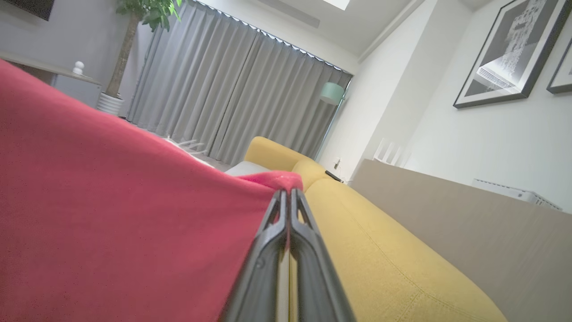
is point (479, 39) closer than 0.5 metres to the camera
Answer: no
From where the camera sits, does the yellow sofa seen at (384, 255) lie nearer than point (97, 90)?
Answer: yes
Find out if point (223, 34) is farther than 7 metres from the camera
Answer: no
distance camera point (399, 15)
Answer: I'd say 2.00 metres.
